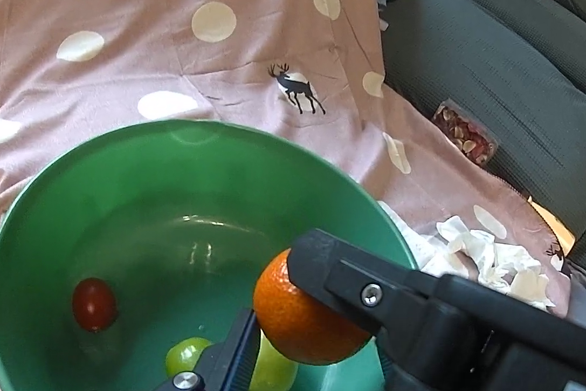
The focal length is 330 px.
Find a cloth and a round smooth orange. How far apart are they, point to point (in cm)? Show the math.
Cloth: pixel (143, 2), depth ~ 33.0 cm
Round smooth orange: pixel (298, 326), depth ~ 9.9 cm
Gap across the image ~ 43.3 cm
Depth gap = 33.0 - 9.9 = 23.1 cm
Distance = sqrt(gap across the image**2 + depth gap**2) = sqrt(43.3**2 + 23.1**2) = 49.1 cm
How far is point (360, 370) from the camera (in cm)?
16.2
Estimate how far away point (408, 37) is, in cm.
56.5
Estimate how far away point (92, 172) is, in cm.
14.7
